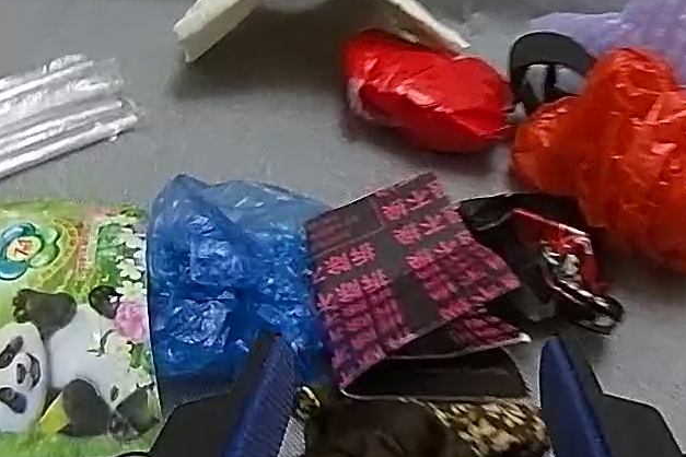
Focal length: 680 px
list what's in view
Panda-print package, blue plastic bag, dark pink-printed packet, red bundle, orange-red plastic bag, black loop, clear plastic wrap, a white piece at the top, something pale purple, and the gripper fingers.
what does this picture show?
A gripper's view of assorted colourful plastic bags and packaging scattered on a grey surface.
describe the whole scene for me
A grey surface is strewn with crumpled bags and packaging, seen from just behind a gripper with two dark blue and black fingers. A green panda-print package, a blue plastic bag and a dark packet with pink printing run across the middle, with red and orange-red crumpled plastic at the upper right. Some clear plastic wrap with pale stick-like shapes lies at the upper left.
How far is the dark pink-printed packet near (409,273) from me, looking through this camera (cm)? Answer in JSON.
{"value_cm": 18.4}
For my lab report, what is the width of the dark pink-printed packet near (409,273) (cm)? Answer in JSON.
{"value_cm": 5.4}
